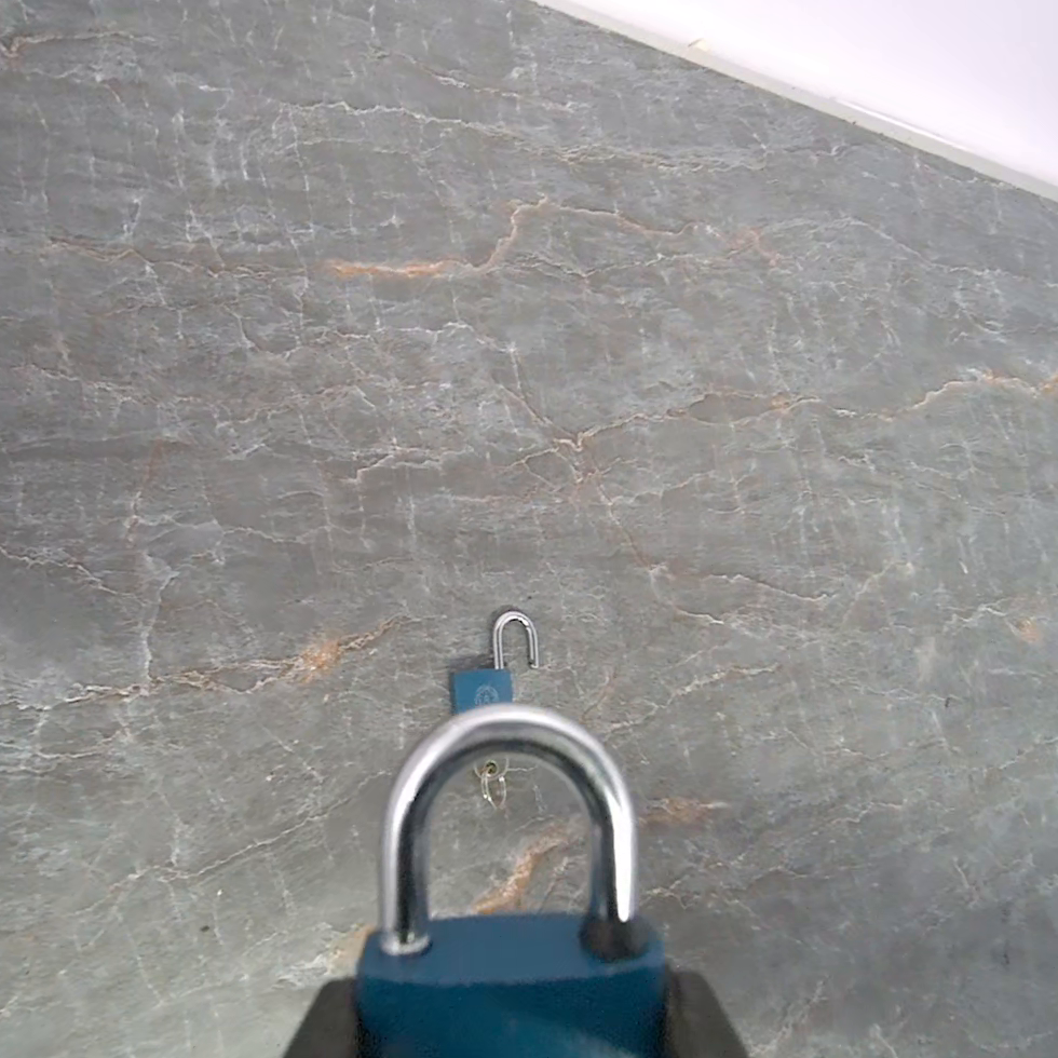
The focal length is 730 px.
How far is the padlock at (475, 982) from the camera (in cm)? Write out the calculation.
Physical size ≈ 3.5 cm
Edge pixels: (356, 982), (664, 982)
Size in pixels = 664 - 356 = 308 px
Depth = focal length · physical size / size in pixels = 730 · 3.5 / 308 = 8.3 cm
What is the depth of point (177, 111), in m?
0.326
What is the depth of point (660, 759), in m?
0.319
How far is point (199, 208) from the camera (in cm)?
31.8
